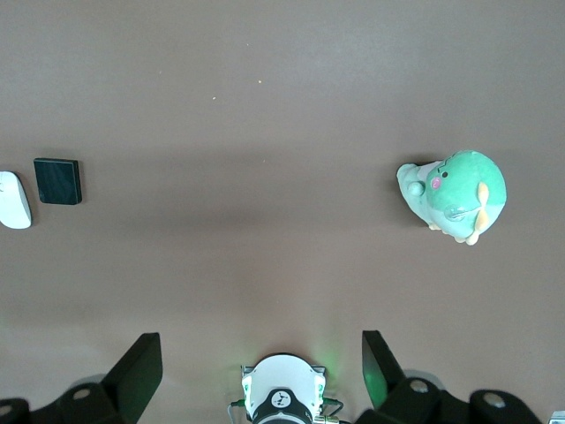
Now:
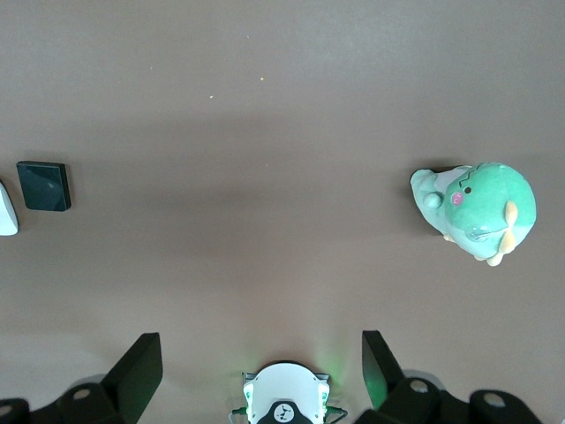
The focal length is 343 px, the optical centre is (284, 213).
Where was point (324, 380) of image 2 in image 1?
[320, 373]
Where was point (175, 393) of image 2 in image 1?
[175, 388]
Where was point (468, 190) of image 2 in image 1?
[445, 174]
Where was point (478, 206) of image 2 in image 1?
[454, 188]
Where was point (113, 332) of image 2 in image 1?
[117, 325]
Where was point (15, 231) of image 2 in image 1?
[28, 225]
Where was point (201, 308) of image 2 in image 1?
[202, 300]
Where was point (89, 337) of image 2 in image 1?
[93, 331]
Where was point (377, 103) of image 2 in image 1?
[364, 103]
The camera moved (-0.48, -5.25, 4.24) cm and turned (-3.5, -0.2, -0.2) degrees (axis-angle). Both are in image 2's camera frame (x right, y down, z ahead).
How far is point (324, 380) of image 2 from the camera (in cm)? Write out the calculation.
Same point in image 1: (320, 373)
Lens distortion: small
Corrected for the turn = (320, 373) rotated by (3.5, 0.2, 0.2) degrees = (320, 348)
Disparity in y = 348 - 380 = -32 px
Pixels from centre = 348 - 213 = 135 px
Depth = (focal length * move down - pixels from centre * move ahead) / disparity = (343 * (-5.25) - 135 * 4.24) / (-32) = (-1800.75 - 572.4) / (-32) = -2373.15 / (-32) = 74.2 cm
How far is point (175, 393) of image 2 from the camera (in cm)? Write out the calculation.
Same point in image 1: (175, 388)
Lens distortion: small
Corrected for the turn = (175, 388) rotated by (3.5, 0.2, 0.2) degrees = (179, 362)
Disparity in y = 362 - 393 = -31 px
Pixels from centre = 362 - 213 = 149 px
Depth = (focal length * move down - pixels from centre * move ahead) / disparity = (343 * (-5.25) - 149 * 4.24) / (-31) = (-1800.75 - 631.76) / (-31) = -2432.51 / (-31) = 78.5 cm
